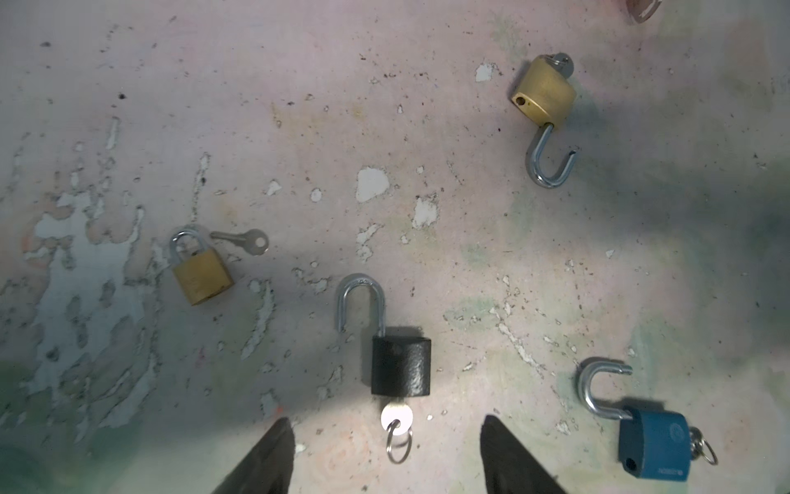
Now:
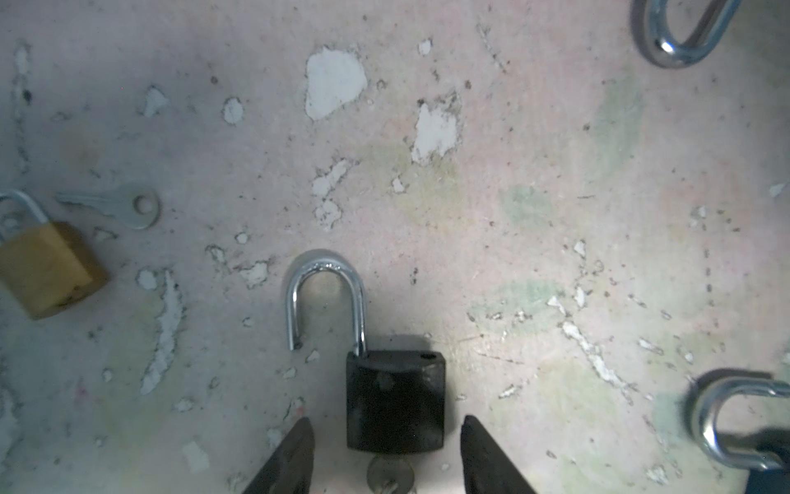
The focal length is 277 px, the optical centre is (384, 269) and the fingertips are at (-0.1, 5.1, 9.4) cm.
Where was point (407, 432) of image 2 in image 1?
[409, 383]
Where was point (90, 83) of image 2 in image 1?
[239, 176]
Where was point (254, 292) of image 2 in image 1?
[318, 296]
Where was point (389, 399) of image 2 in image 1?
[398, 361]
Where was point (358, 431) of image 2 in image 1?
[379, 382]
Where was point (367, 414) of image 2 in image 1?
[385, 371]
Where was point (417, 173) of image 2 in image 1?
[414, 233]
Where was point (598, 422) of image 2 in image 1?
[524, 389]
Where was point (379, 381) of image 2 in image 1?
[394, 349]
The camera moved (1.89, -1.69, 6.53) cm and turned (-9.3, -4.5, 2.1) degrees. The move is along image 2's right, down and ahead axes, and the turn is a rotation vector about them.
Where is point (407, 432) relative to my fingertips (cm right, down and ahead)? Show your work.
Match in image 1: (409, 383)
Lens distortion: small
With the camera's turn undone = (409, 383) rotated by (9.3, 4.5, -2.1) degrees = (433, 333)
Shift in y = 333 - 432 = -99 px
Pixels from centre = 333 - 269 = 64 px
Depth = (focal length · move down - pixels from centre · move ahead) / shift = (277 · (-1.69) - 64 · 6.53) / (-99) = (-468.13 - 417.92) / (-99) = -886.05 / (-99) = 8.9 cm
Right of the camera ≈ 0.8 cm
Down from the camera ≈ 4.9 cm
Offset = (right, down, depth) - fingertips = (0.8, 4.9, 8.9) - (-0.1, 5.1, 9.4) = (0.9, -0.2, -0.5) cm
Would the fingertips close on that exact spot? yes
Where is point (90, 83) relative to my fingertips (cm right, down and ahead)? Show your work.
Match in image 1: (239, 176)
Lens distortion: small
With the camera's turn undone = (239, 176) rotated by (9.3, 4.5, -2.1) degrees = (253, 133)
Shift in x = 253 - 90 = 163 px
Pixels from centre = 253 - 384 = -131 px
Depth = (focal length · move right - pixels from centre · move ahead) / shift = (277 · 1.89 - (-131) · 6.53) / 163 = (523.53 - (-855.43)) / 163 = 1378.96 / 163 = 8.5 cm
Right of the camera ≈ -8.9 cm
Down from the camera ≈ -5.4 cm
Offset = (right, down, depth) - fingertips = (-8.9, -5.4, 8.5) - (-0.1, 5.1, 9.4) = (-8.8, -10.5, -0.9) cm
Would the fingertips close on that exact spot? no
